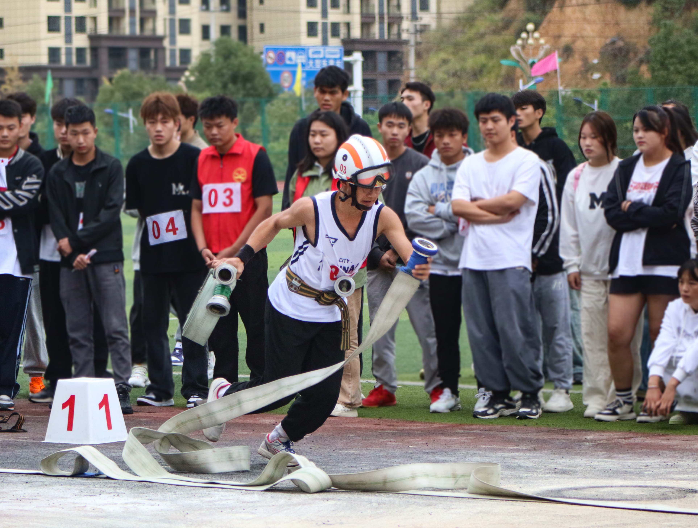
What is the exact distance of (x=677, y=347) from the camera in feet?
44.0

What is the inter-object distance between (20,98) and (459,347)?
175 inches

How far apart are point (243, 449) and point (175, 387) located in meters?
7.01

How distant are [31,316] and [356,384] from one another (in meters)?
3.06

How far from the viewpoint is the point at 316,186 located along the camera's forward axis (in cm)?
1483

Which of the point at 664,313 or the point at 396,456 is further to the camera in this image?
the point at 664,313

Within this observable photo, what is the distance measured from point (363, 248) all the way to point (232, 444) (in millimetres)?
2052

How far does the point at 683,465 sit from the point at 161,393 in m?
5.79

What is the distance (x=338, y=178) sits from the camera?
10484 millimetres

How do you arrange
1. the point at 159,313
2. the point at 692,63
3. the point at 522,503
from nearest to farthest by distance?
1. the point at 522,503
2. the point at 159,313
3. the point at 692,63

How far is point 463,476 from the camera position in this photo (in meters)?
9.45

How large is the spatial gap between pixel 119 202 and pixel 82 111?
0.78 m

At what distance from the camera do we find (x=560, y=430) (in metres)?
13.1

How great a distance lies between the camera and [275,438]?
1078 cm

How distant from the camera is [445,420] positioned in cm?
1415

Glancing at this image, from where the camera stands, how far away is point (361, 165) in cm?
1029

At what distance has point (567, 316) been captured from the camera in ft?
49.7

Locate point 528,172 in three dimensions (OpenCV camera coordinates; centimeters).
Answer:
(126, -64, 1405)

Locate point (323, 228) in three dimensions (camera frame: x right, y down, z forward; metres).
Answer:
(-0.14, -0.19, 10.55)

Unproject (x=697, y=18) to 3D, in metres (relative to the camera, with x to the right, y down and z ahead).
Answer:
(13.64, -9.62, 78.37)

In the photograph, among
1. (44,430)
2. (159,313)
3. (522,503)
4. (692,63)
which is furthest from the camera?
(692,63)

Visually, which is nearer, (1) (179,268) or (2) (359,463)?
(2) (359,463)
